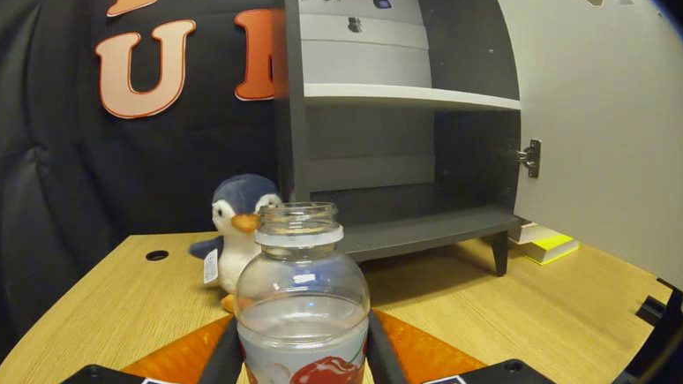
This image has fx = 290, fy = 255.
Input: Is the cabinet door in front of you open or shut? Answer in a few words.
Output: It's open
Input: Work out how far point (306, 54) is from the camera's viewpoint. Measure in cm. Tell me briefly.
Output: Estimated at 53.0 cm.
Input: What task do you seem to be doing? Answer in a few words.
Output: Moving a bottle, perhaps into the cabinet
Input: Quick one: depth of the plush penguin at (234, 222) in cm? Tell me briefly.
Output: Roughly 35.2 cm.
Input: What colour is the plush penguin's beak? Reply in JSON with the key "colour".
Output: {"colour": "orange"}
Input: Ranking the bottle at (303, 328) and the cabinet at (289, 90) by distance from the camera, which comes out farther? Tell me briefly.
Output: That would be the cabinet.
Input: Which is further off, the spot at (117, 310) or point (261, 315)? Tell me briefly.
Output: I'd go with the spot at (117, 310).
